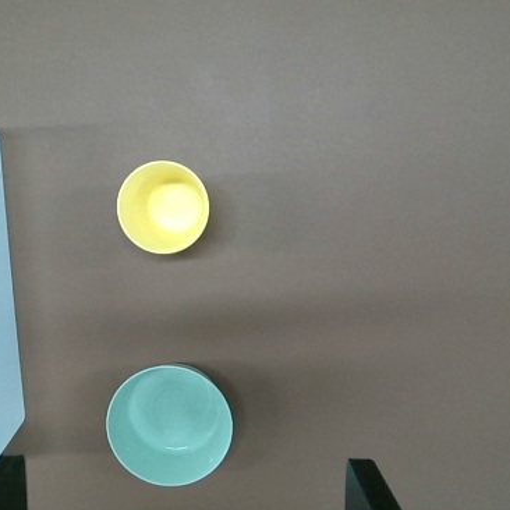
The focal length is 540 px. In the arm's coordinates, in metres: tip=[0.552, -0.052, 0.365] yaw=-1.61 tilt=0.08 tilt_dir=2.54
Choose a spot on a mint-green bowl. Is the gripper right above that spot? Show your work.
Mint-green bowl: at (170, 427)
Going straight down, the gripper lands at: (228, 268)
Gap right in the picture ~ -0.064 m
Gap up in the picture ~ -0.167 m
Picture right, in the arm's axes = (cos(yaw), sin(yaw)) = (cos(-1.61), sin(-1.61)) = (-0.039, -0.999)
Picture up, in the arm's axes = (-sin(yaw), cos(yaw)) = (0.999, -0.039)
Move = gap right * picture right + gap up * picture up = -0.064 * (-0.039, -0.999) + (-0.167) * (0.999, -0.039) = (-0.164, 0.070) m
New position = tip + move = (0.552, -0.052) + (-0.164, 0.070) = (0.388, 0.018) m
Length of the move = sqrt((-0.164)**2 + 0.070**2) = 0.178 m
Lined up (within 0.02 m)? 0.178 >= 0.02, so no
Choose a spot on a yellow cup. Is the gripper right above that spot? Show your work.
Yellow cup: at (160, 199)
Going straight down, the gripper lands at: (228, 268)
Gap right in the picture ~ -0.064 m
Gap up in the picture ~ 0.069 m
Picture right, in the arm's axes = (cos(yaw), sin(yaw)) = (cos(-1.61), sin(-1.61)) = (-0.039, -0.999)
Picture up, in the arm's axes = (-sin(yaw), cos(yaw)) = (0.999, -0.039)
Move = gap right * picture right + gap up * picture up = -0.064 * (-0.039, -0.999) + 0.069 * (0.999, -0.039) = (0.071, 0.061) m
New position = tip + move = (0.552, -0.052) + (0.071, 0.061) = (0.623, 0.009) m
Length of the move = sqrt(0.071**2 + 0.061**2) = 0.094 m
Lined up (within 0.02 m)? 0.094 >= 0.02, so no
